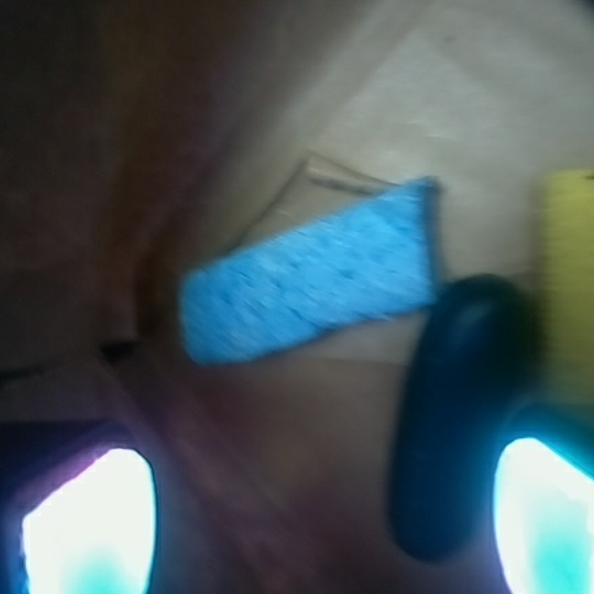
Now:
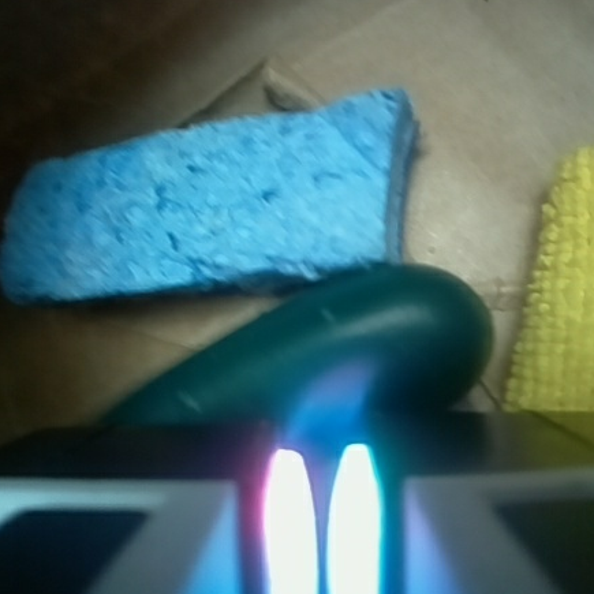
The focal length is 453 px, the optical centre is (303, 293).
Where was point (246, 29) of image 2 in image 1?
[276, 120]
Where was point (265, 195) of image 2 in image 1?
[347, 275]
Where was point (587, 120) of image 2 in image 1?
[551, 123]
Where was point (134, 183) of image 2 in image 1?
[259, 280]
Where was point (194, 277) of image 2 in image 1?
[317, 332]
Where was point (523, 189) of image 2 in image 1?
[513, 189]
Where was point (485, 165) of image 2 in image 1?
[482, 180]
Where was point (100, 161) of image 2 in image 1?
[230, 268]
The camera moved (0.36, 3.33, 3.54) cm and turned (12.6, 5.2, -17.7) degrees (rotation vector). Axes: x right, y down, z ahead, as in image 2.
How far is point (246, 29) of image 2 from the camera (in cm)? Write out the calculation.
In image 1: (276, 120)
Lens distortion: too large to triangulate
Estimated depth ≈ 9.0 cm
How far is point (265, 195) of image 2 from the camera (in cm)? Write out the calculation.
In image 1: (347, 275)
Lens distortion: small
Without the rotation = (347, 275) rotated by (-12.6, -5.2, 17.7) degrees = (295, 382)
Shift in y = 382 - 195 = 187 px
Pixels from centre = 382 - 293 = 89 px
Depth = (focal length · move down - pixels from centre · move ahead) / shift = (453 · 3.33 - 89 · 3.54) / 187 = (1508.49 - 315.06) / 187 = 1193.43 / 187 = 6.4 cm
